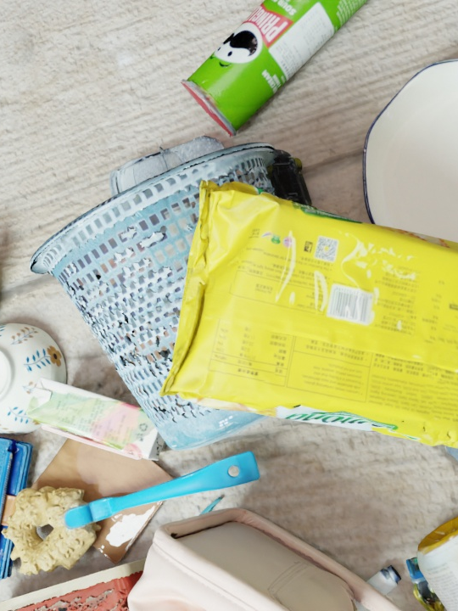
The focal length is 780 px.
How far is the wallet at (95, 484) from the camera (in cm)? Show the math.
Edges: (57, 452), (149, 522)
Actual span: about 11.1 cm
Span in the image = sqrt((149 - 57)^2 + (522 - 452)^2) = 116 px
Distance from the camera = focal length * actual span / span in the image = 780 * 11.1 / 116 = 74.6 cm
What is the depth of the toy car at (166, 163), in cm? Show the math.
Edges: (110, 185), (216, 138)
Actual span: about 11.3 cm
Span in the image = sqrt((216 - 110)^2 + (185 - 138)^2) = 116 px
Distance from the camera = focal length * actual span / span in the image = 780 * 11.3 / 116 = 76.0 cm
